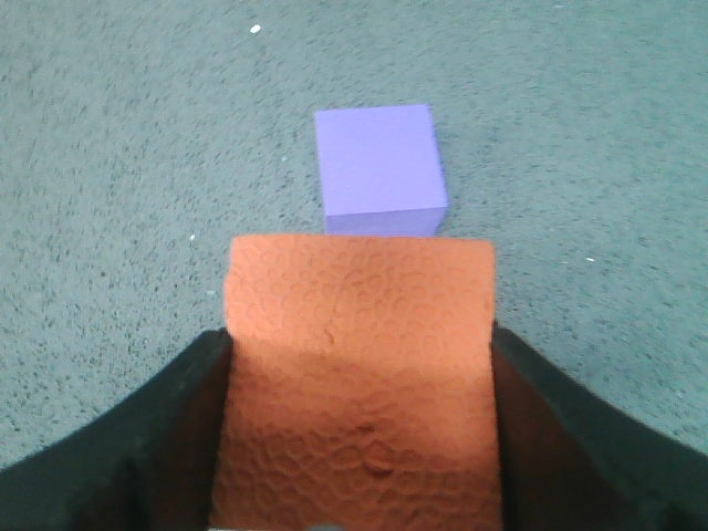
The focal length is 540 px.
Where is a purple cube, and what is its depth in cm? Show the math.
Pixel: (382, 181)
Endpoints: (321, 176), (440, 169)
Span in the image = √((440 - 321)² + (176 - 169)²) = 119 px
Physical span ≈ 6.0 cm
Distance = focal length · physical span / span in the image = 540 · 6.0 / 119 = 27.2 cm
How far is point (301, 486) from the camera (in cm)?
9.9
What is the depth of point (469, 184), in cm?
34.1
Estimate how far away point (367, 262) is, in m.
0.115
